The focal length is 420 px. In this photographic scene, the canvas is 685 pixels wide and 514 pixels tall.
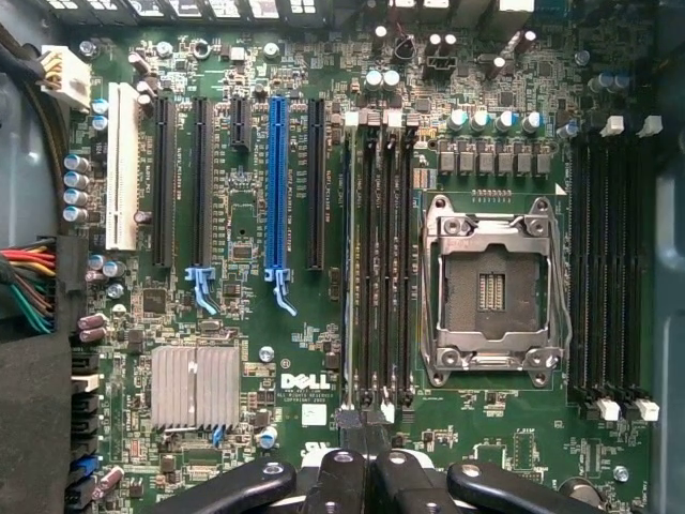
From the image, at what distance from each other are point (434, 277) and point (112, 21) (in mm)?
223

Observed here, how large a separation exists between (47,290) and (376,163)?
17.8 cm

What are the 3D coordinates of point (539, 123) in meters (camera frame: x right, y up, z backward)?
(0.107, 0.075, -0.226)

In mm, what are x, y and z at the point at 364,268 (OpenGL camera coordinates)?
(12, -3, -228)

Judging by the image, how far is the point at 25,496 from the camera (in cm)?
17.6

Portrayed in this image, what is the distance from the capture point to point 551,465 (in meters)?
0.230

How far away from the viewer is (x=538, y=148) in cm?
23.0

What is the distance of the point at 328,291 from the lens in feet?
0.753

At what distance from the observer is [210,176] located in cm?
22.7

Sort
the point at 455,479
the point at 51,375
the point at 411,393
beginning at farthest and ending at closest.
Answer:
the point at 411,393
the point at 51,375
the point at 455,479

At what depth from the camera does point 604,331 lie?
22.7cm

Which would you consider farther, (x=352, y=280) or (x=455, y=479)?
(x=352, y=280)

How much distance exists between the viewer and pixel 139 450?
22.8 centimetres

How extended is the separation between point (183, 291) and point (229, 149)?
82mm

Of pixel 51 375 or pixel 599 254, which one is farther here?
pixel 599 254

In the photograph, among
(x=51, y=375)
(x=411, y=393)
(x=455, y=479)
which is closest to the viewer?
(x=455, y=479)

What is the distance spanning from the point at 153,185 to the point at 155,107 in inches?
1.62

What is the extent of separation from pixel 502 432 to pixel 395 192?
0.473 feet

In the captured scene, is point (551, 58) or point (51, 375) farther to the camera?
point (551, 58)

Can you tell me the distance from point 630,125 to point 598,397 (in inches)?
5.64

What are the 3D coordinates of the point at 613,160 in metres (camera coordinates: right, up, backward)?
(0.149, 0.056, -0.228)

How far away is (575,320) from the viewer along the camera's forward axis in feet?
0.745

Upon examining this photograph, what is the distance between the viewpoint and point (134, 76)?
0.750 ft
